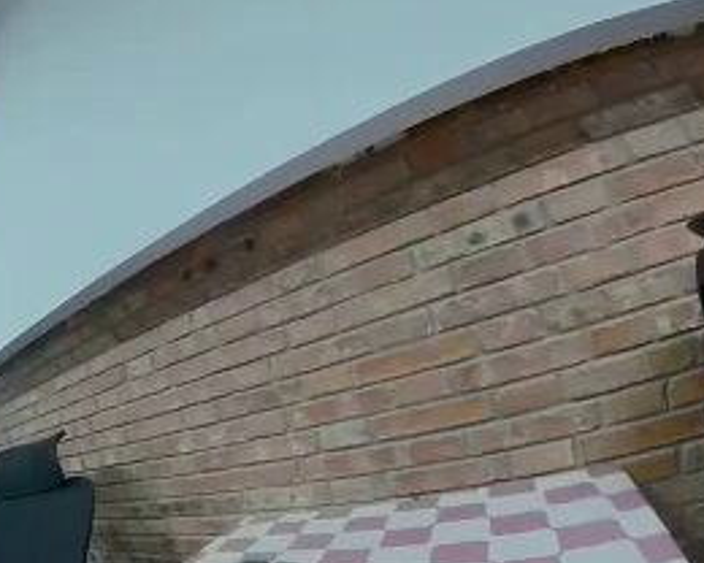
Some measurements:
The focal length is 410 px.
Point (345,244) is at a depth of 83.2 centimeters.
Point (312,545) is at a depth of 62.1 centimeters.
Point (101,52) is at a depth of 94.2 centimeters.
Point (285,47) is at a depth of 75.1 centimeters.
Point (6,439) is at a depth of 127.2 centimeters.
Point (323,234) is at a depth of 84.9 centimeters.
